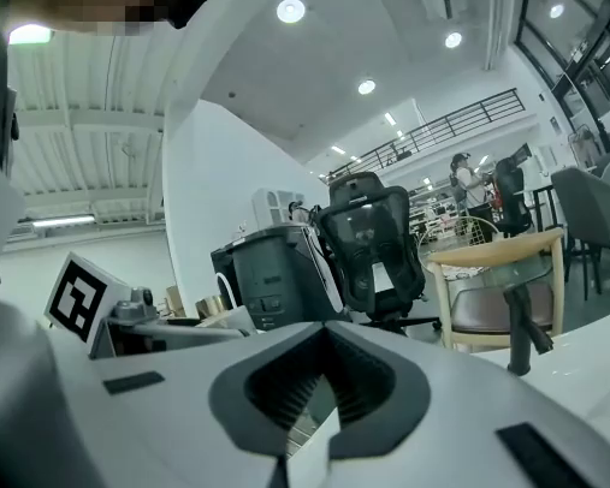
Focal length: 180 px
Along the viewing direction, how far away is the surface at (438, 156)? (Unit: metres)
4.08m

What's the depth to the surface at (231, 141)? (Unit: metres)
2.74m

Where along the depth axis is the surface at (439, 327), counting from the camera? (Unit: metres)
1.06m

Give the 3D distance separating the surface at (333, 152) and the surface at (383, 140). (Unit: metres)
1.89m

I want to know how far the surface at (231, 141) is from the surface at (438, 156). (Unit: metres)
5.31m

